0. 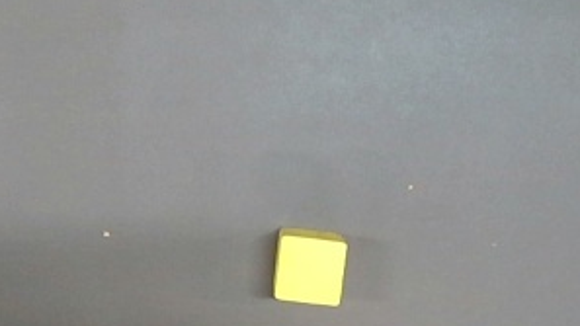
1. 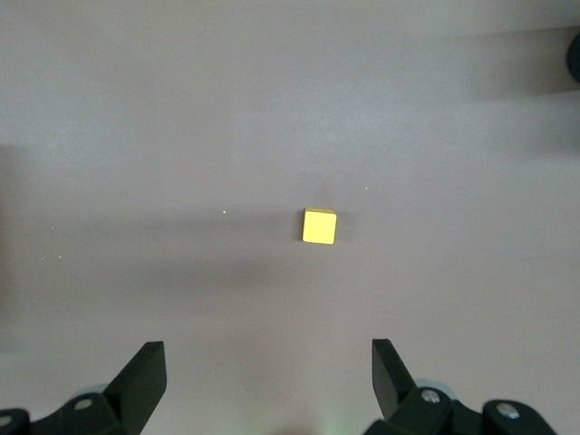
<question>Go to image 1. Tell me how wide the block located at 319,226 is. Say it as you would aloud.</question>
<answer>Six centimetres</answer>
